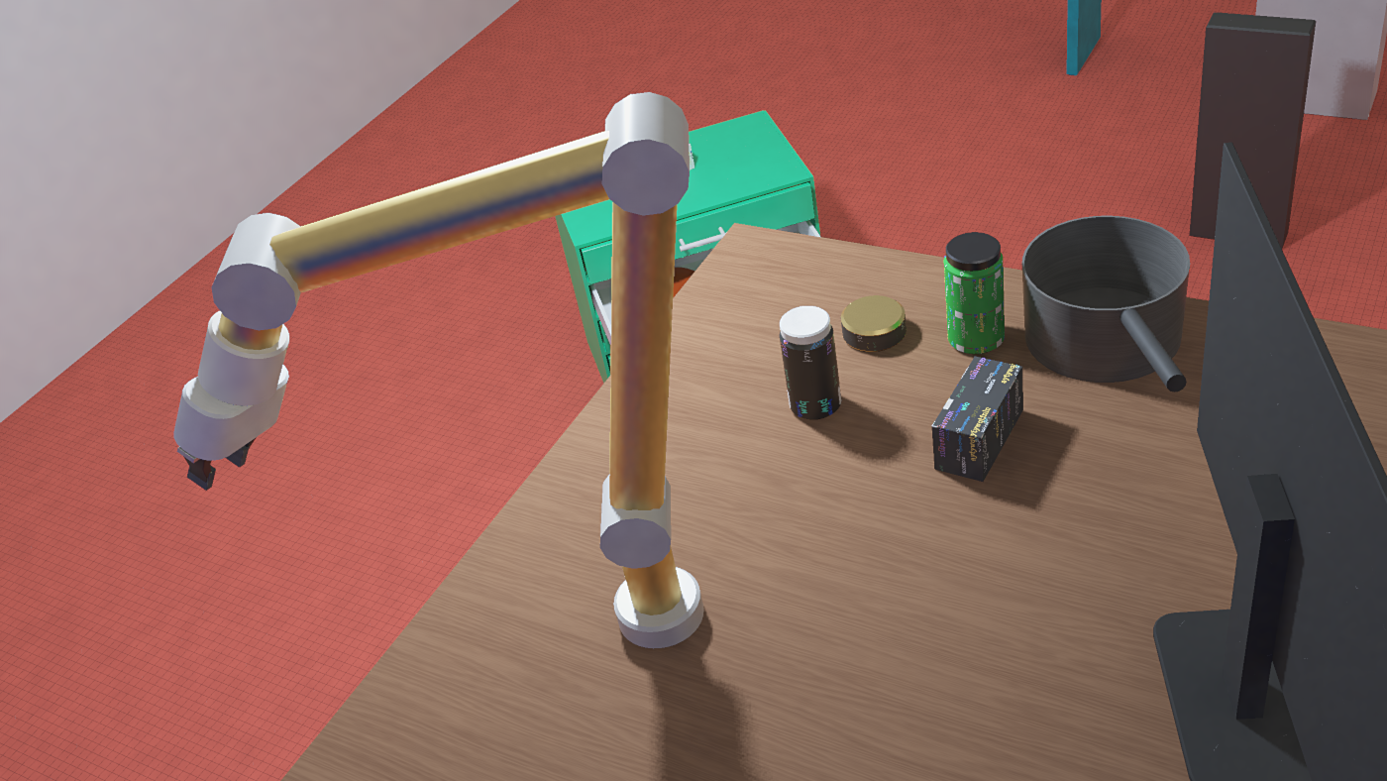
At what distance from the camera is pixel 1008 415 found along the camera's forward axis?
1.703 meters

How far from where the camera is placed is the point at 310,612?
288.9cm

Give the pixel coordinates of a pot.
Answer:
(1106,280)

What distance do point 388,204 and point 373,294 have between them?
2.559m

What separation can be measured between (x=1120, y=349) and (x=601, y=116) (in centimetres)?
277.6

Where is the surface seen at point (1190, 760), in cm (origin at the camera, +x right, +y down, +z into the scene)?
(46.5, 34.7, 134.1)

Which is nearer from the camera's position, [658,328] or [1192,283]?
[658,328]

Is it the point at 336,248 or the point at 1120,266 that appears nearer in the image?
the point at 336,248

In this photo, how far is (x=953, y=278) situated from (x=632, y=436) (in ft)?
1.911

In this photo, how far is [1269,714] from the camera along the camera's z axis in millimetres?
1366

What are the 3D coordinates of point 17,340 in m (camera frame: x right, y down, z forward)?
(-1.678, -0.124, 3.552)

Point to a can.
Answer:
[873,323]

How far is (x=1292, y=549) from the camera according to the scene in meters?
1.214

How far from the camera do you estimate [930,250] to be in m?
3.505

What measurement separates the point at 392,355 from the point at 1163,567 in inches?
92.81

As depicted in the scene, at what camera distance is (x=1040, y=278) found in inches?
73.66

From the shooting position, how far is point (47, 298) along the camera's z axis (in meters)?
3.602

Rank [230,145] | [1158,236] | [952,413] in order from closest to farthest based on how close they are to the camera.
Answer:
1. [952,413]
2. [1158,236]
3. [230,145]

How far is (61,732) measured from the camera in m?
2.745
